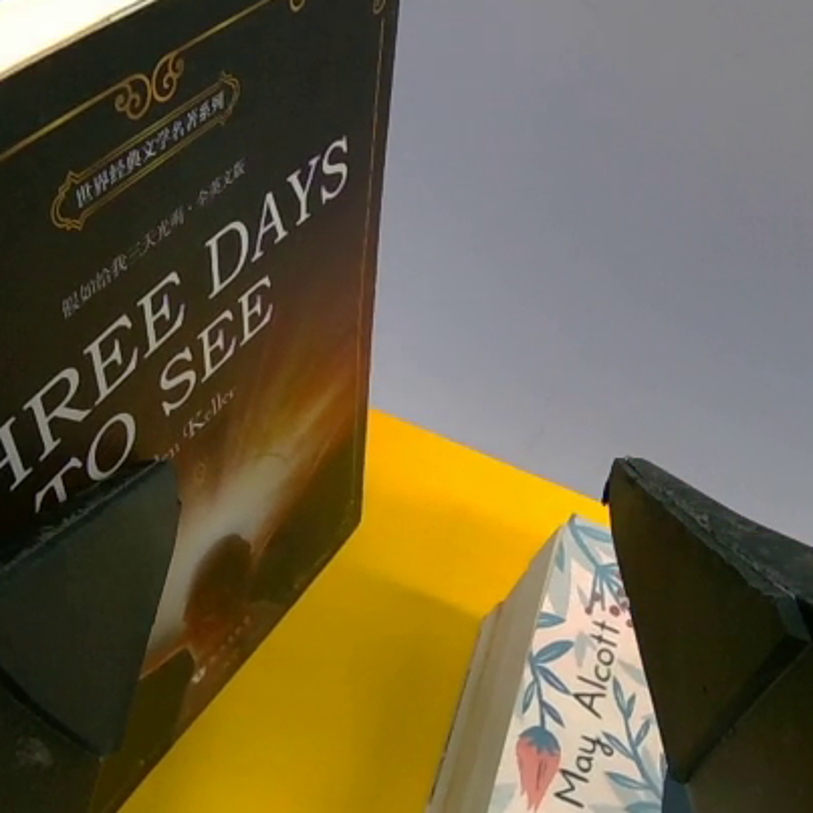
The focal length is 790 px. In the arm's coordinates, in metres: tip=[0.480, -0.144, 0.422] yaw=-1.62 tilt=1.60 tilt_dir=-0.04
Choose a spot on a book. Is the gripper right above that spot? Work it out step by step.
Book: at (549, 771)
Spot straight below the gripper: (291, 707)
Error right in the picture ≈ 0.053 m
Error up in the picture ≈ -0.034 m
Picture right, in the arm's axes = (cos(yaw), sin(yaw)) = (cos(-1.62), sin(-1.62)) = (-0.049, -0.999)
Picture up, in the arm's axes = (-sin(yaw), cos(yaw)) = (0.999, -0.049)
Move = error right * picture right + error up * picture up = 0.053 * (-0.049, -0.999) + (-0.034) * (0.999, -0.049) = (-0.037, -0.051) m
Target = tip + move = (0.480, -0.144) + (-0.037, -0.051) = (0.443, -0.195) m
Length of the move = sqrt((-0.037)^2 + (-0.051)^2) = 0.063 m
Lined up (within 0.02 m)? 0.063 >= 0.02, so no
